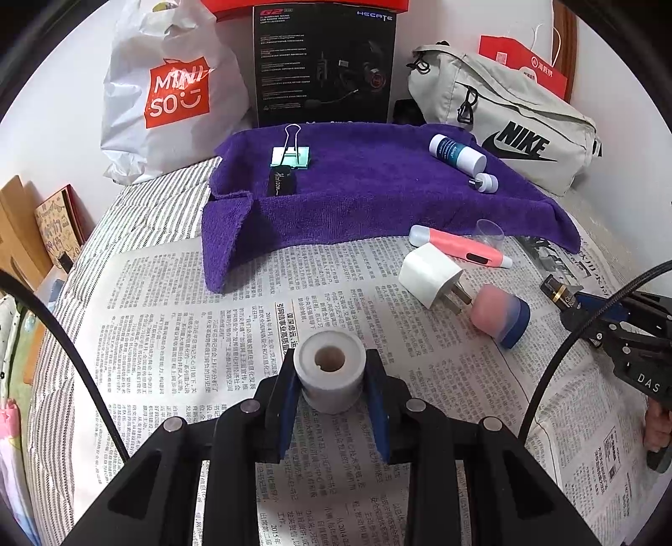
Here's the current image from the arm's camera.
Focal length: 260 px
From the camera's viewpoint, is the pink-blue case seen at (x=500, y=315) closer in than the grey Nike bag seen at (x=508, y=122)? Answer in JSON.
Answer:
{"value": true}
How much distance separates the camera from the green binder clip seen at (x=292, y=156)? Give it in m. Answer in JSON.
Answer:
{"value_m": 0.254}
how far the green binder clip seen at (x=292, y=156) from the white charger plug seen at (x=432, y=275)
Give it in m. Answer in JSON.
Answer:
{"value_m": 0.207}
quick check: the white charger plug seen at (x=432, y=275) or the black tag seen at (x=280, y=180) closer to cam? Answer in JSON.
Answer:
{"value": "white charger plug"}
